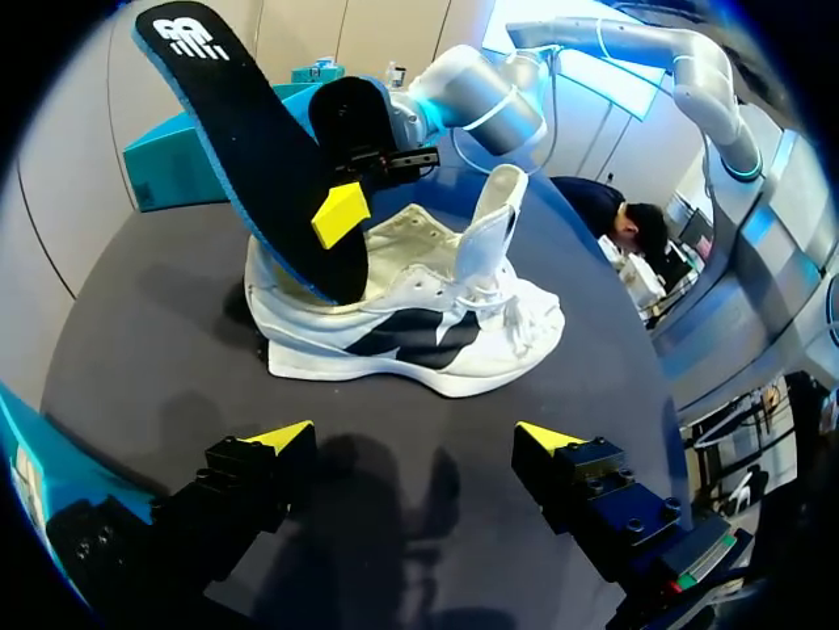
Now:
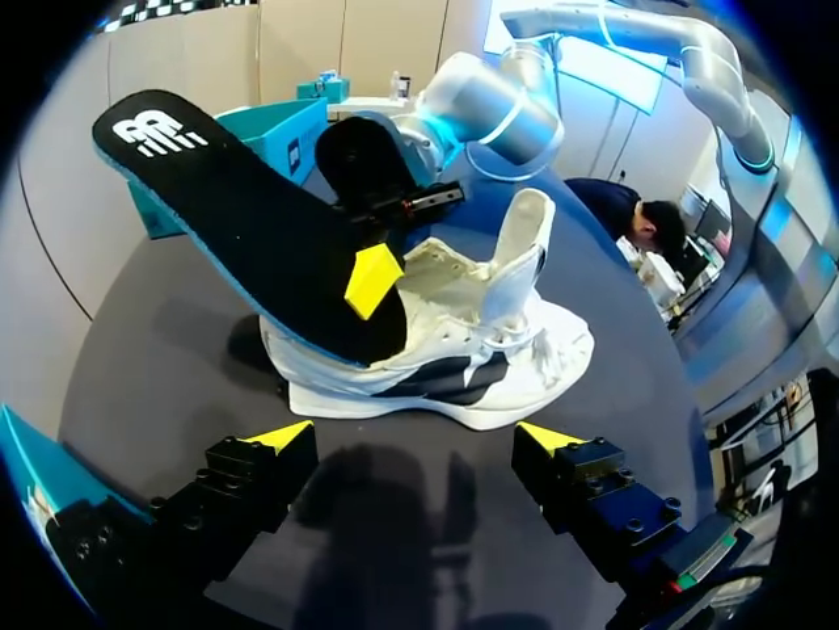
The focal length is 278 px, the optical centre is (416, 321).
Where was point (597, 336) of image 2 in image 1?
[568, 317]
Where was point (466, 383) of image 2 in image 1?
[437, 342]
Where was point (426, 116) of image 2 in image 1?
[418, 97]
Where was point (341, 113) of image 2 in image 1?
hidden
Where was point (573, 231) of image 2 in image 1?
[553, 223]
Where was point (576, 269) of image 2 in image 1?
[553, 257]
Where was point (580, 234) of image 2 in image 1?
[560, 227]
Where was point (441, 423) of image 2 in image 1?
[413, 389]
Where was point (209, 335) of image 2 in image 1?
[194, 299]
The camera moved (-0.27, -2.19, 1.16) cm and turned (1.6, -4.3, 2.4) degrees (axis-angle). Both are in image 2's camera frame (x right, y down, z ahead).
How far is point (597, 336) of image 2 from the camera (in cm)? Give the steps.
Match in image 1: (568, 317)
Lens distortion: too large to triangulate
Estimated depth ≈ 30.4 cm
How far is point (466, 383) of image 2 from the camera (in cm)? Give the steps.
Match in image 1: (437, 342)
Lens distortion: small
With the camera's turn undone = (437, 342) rotated by (-1.6, 4.3, -2.4) degrees = (459, 349)
Shift in y = 349 - 383 = -34 px
Pixels from centre = 349 - 321 = 28 px
Depth = (focal length × move down - pixels from centre × move ahead) / shift = (278 × (-2.19) - 28 × 1.16) / (-34) = (-608.82 - 32.48) / (-34) = -641.3 / (-34) = 18.9 cm
